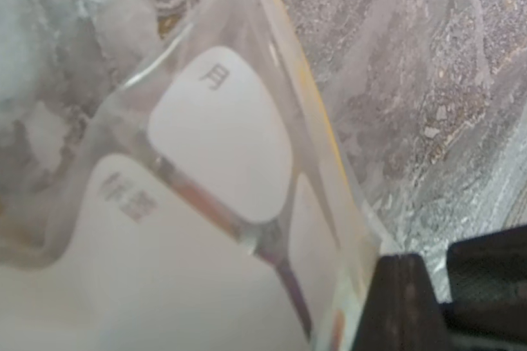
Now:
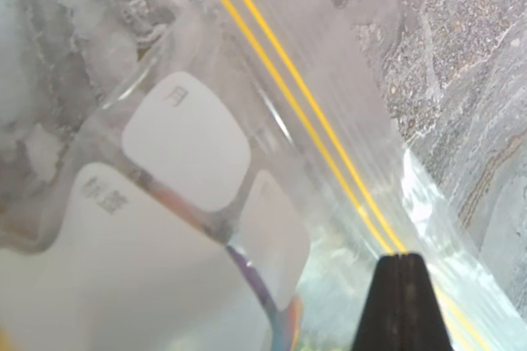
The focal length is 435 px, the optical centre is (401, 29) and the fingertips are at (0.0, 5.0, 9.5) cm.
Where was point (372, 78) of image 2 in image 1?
[419, 59]
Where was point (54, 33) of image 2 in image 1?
out of view
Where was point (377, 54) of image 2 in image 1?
[425, 32]
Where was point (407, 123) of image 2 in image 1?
[455, 111]
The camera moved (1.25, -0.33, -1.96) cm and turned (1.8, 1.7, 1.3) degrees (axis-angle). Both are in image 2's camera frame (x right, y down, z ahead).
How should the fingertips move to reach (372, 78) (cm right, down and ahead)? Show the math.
Match in image 1: (419, 59)
Lens distortion: small
Corrected for the turn = (419, 59) rotated by (-1.8, -1.7, -1.3) degrees = (407, 72)
Shift in x = 407 − 372 = 35 px
Pixels from centre = 407 − 401 = 6 px
Depth = (focal length × move right − pixels from centre × move ahead) / shift = (435 × 1.25 − 6 × (-1.96)) / 35 = (543.75 − (-11.76)) / 35 = 555.51 / 35 = 15.9 cm
Right of the camera = (x − centre x) × depth / focal length = (372 − 401) × 15.9 / 435 = -1.1 cm
Down from the camera = (y − centre y) × depth / focal length = (78 − 29) × 15.9 / 435 = 1.8 cm
Offset = (right, down, depth) − fingertips = (-1.1, 1.8, 15.9) − (0.0, 5.0, 9.5) = (-1.1, -3.2, 6.4) cm
Would the fingertips close on that exact spot? no
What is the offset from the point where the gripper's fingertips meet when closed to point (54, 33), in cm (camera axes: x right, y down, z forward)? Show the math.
Match in image 1: out of view, so can't triangulate
Estimated depth ≈ 10.4 cm
Right of the camera = (x − centre x) × depth / focal length = (54 − 401) × 10.4 / 435 = -8.3 cm
Down from the camera = (y − centre y) × depth / focal length = (33 − 29) × 10.4 / 435 = 0.1 cm
Offset = (right, down, depth) − fingertips = (-8.3, 0.1, 10.4) − (0.0, 5.0, 9.5) = (-8.3, -4.9, 0.9) cm
Would the fingertips close on that exact spot? no
